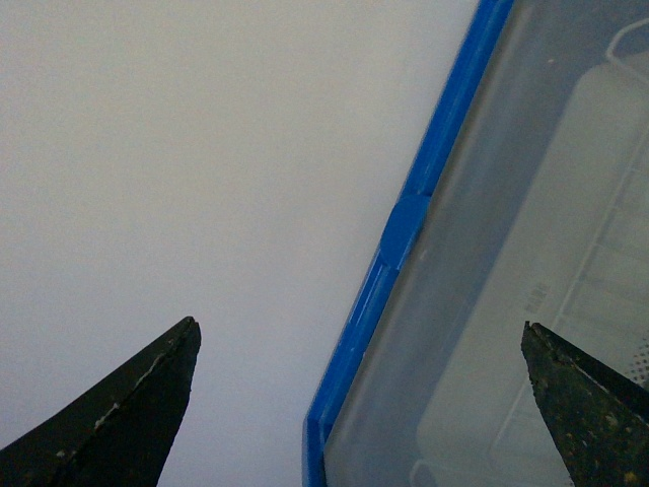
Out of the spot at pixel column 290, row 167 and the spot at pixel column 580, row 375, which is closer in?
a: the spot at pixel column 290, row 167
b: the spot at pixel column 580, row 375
b

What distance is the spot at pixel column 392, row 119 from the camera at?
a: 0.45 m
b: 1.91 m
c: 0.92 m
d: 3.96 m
a

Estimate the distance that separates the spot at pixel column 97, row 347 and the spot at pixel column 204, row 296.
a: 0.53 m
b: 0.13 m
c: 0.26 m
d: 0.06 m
b

